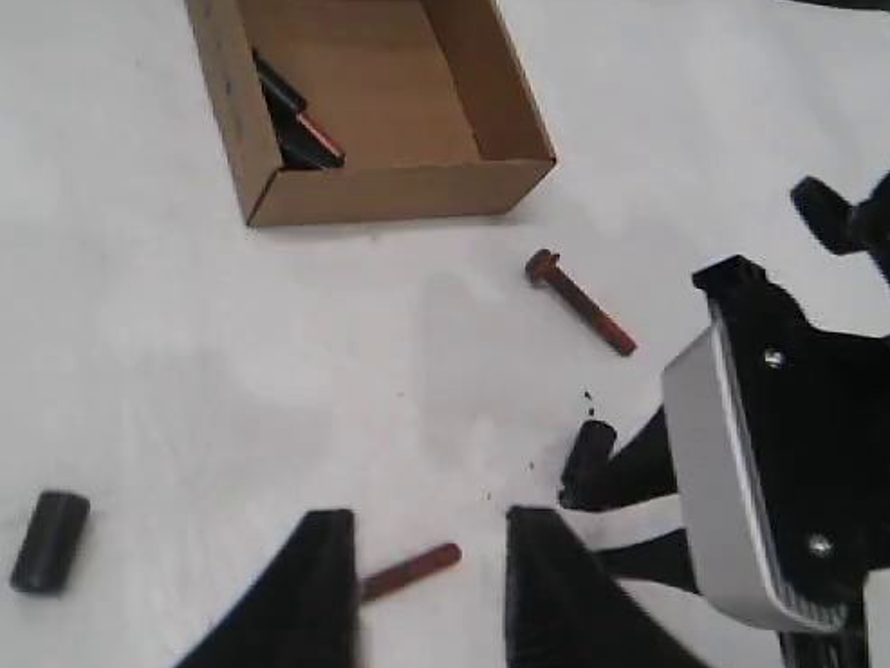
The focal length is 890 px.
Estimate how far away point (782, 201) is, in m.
0.59
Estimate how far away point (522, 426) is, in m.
0.43
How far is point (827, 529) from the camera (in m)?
0.21
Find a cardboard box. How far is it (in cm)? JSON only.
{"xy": [392, 188], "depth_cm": 41.3}
